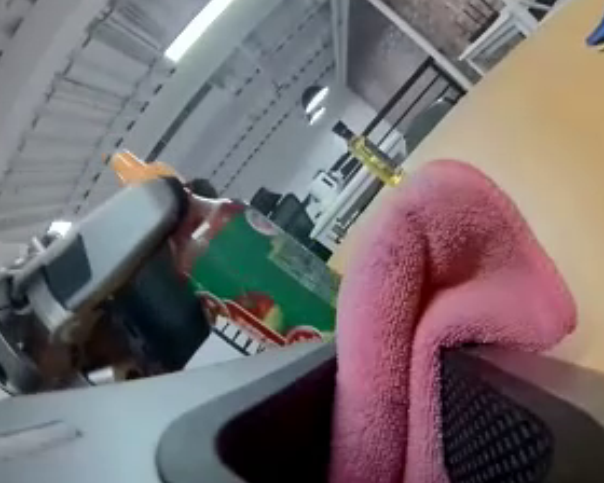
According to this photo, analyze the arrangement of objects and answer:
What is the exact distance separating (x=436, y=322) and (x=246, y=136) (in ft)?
15.277

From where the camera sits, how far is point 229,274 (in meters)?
0.158

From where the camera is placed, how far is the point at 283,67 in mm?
4158

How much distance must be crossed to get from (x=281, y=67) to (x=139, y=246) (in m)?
4.654

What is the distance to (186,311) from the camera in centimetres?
20.0

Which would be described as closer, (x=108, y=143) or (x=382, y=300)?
(x=382, y=300)

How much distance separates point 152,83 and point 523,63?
3.586 m

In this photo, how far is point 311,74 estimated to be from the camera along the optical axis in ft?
13.611

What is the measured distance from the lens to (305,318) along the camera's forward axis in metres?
0.161

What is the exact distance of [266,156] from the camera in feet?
14.901

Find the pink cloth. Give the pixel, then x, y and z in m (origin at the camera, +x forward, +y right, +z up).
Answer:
(436, 292), at (0.093, 0.039, -0.016)

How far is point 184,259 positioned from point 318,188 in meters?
2.438

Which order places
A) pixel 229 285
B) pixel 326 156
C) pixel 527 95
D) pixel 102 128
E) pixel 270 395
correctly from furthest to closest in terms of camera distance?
pixel 326 156 > pixel 102 128 > pixel 527 95 > pixel 229 285 > pixel 270 395

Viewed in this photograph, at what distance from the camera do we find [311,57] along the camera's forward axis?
13.506ft

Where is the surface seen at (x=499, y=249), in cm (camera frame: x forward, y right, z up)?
(8.6, 5.8, -0.4)

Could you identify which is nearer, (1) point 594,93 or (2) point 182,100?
(1) point 594,93

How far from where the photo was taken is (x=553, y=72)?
0.959 ft

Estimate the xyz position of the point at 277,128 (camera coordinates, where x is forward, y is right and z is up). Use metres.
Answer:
(4.432, -0.388, 1.551)
